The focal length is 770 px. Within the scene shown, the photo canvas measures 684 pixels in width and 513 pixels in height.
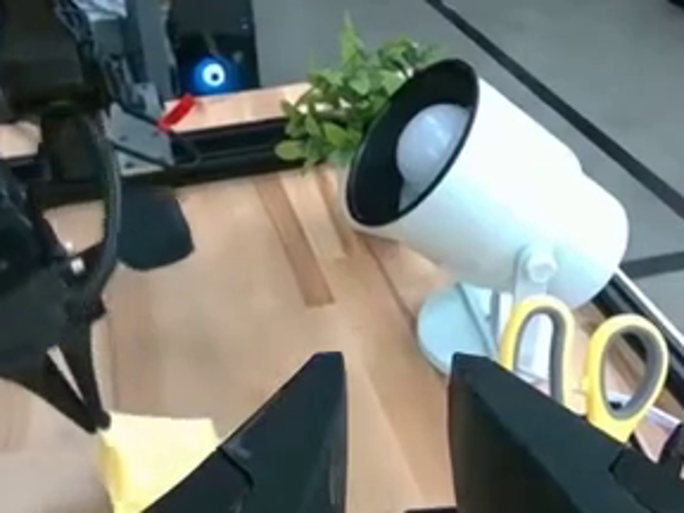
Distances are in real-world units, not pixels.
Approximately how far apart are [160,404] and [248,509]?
45.8 centimetres

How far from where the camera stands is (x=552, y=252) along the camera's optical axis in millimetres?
439

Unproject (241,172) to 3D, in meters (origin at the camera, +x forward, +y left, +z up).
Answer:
(0.731, 0.096, 0.080)

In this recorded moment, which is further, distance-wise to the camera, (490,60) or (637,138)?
(490,60)

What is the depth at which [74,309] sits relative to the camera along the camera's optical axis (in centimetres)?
37.9

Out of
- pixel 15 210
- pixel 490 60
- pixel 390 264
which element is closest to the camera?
pixel 15 210

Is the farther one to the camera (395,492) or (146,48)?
(146,48)

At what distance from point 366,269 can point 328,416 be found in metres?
0.53

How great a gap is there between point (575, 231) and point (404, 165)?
0.11 meters

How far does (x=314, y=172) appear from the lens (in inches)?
29.15

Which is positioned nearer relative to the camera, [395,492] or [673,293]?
[395,492]

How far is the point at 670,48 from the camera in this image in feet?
10.32

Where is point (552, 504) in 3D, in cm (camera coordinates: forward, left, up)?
(7.1, -1.9, -2.3)

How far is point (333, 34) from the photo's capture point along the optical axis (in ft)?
10.86

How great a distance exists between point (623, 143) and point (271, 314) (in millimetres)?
2211

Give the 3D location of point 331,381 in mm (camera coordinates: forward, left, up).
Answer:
(95, 1, -15)

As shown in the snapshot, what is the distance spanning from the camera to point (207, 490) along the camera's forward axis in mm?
67

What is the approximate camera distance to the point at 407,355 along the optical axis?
1.759ft

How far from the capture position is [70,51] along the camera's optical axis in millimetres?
599

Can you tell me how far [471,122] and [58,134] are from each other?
414 mm

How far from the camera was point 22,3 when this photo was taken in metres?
0.57

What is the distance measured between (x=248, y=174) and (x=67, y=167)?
16.3cm

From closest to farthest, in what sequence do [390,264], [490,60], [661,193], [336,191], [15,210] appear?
[15,210] → [390,264] → [336,191] → [661,193] → [490,60]
